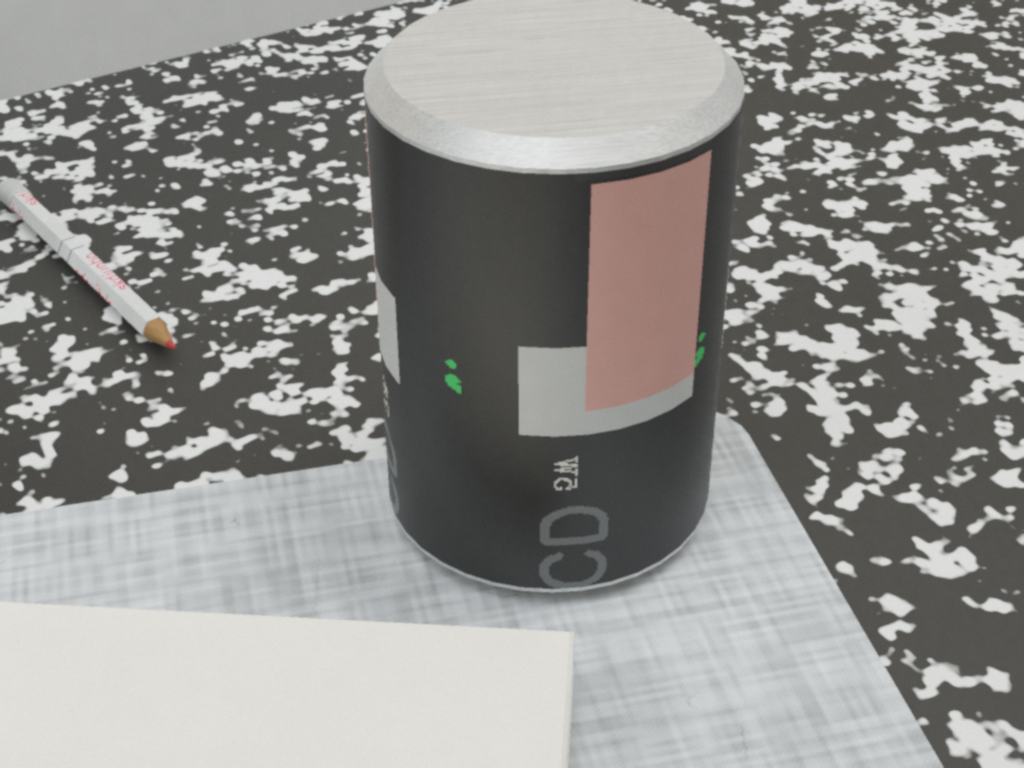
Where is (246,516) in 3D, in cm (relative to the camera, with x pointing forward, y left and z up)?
(36.7, 6.1, -3.1)

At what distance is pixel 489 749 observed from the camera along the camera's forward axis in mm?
285

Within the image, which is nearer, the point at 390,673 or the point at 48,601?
the point at 390,673

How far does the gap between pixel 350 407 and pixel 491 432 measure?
9.5 cm

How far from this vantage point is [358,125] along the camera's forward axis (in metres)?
0.53

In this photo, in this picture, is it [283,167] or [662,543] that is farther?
[283,167]

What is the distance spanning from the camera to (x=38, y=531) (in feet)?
1.19

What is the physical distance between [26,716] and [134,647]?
0.078 ft

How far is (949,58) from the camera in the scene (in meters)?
0.57

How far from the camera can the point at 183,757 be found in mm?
283

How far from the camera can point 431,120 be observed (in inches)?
11.36

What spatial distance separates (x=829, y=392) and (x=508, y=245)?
14.7 cm

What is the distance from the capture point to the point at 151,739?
0.941 feet

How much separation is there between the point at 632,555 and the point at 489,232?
0.09 m

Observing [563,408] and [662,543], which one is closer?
[563,408]

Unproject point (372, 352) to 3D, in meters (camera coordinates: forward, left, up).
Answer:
(0.424, 0.037, 0.008)

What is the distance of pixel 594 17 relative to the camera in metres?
0.32

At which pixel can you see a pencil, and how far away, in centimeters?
[86, 263], 44.7 centimeters
